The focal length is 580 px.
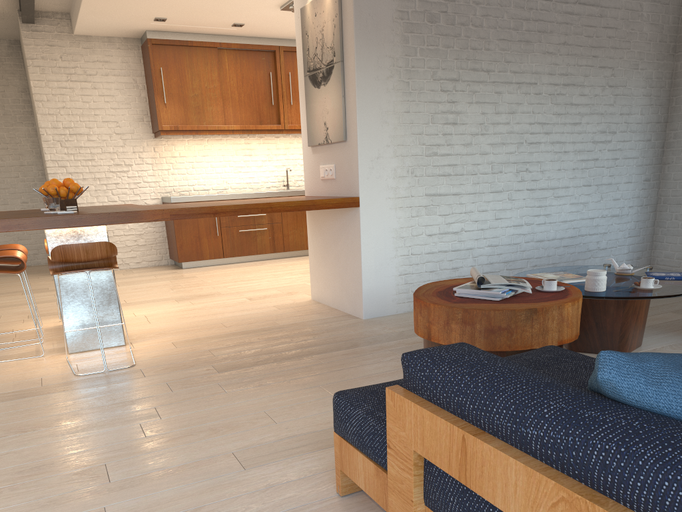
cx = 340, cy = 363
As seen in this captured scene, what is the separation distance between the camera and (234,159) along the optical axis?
26.6ft

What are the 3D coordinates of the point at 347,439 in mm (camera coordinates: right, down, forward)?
(22, 240, 1852)

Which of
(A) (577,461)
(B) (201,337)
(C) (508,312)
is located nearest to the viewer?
(A) (577,461)

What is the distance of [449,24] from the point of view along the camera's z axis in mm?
4213

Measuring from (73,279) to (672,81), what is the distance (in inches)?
215

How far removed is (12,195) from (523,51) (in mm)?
7244

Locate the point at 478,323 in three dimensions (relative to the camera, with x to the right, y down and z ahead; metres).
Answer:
(0.65, -0.19, 2.72)

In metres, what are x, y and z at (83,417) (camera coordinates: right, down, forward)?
(-1.26, 0.26, 2.84)

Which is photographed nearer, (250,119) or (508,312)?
(508,312)

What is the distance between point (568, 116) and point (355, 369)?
10.6 feet

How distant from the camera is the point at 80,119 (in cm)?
717

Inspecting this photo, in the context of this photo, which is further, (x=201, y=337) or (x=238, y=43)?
(x=238, y=43)

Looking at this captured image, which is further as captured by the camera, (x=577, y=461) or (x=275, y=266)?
(x=275, y=266)

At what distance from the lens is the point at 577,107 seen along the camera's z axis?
4938mm

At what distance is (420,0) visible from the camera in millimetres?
4064

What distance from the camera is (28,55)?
677 centimetres

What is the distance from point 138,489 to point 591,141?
4.84 metres

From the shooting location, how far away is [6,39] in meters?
7.87

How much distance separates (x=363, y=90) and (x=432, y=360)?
3.25m

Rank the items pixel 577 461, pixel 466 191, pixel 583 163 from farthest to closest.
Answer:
pixel 583 163 → pixel 466 191 → pixel 577 461

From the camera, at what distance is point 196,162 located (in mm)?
7901

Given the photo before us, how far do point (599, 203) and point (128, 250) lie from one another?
5.78m

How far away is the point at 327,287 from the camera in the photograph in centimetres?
501
